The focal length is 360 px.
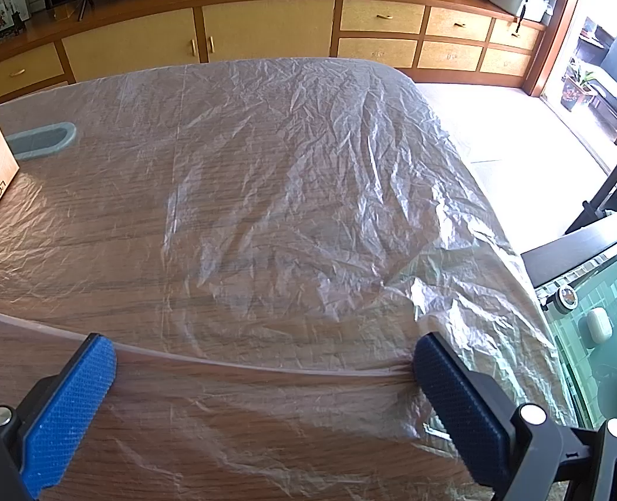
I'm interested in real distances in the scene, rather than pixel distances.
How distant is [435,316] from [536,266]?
39.4 cm

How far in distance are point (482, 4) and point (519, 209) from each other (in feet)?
3.778

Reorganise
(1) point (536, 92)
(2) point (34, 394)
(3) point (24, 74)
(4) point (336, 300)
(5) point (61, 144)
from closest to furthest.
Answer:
(2) point (34, 394), (4) point (336, 300), (5) point (61, 144), (3) point (24, 74), (1) point (536, 92)

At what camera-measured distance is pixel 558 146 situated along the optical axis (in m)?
1.583

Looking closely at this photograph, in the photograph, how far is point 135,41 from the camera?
1113 mm

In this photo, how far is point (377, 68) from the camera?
0.223 m

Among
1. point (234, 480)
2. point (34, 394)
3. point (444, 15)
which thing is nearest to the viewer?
point (34, 394)

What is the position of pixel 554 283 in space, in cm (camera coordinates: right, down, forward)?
(33.8, 4.7, 40.8)

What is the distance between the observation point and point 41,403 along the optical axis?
0.200 ft

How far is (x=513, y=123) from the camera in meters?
1.628

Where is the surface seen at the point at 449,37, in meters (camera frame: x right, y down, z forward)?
(0.751, -1.070, 1.510)

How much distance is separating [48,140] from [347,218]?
0.173m

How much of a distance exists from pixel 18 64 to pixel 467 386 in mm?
1668

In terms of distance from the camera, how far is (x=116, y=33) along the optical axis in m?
1.052

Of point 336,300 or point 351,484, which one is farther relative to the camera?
point 336,300

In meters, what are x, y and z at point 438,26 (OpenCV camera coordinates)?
(0.675, -1.088, 1.446)

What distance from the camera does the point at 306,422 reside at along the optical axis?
0.102m

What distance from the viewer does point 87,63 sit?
1099mm

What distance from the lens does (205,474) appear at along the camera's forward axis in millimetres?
89

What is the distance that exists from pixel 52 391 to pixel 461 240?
155 mm

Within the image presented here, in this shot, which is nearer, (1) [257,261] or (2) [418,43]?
(1) [257,261]

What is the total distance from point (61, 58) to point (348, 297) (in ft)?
5.050

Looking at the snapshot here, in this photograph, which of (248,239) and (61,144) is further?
(61,144)
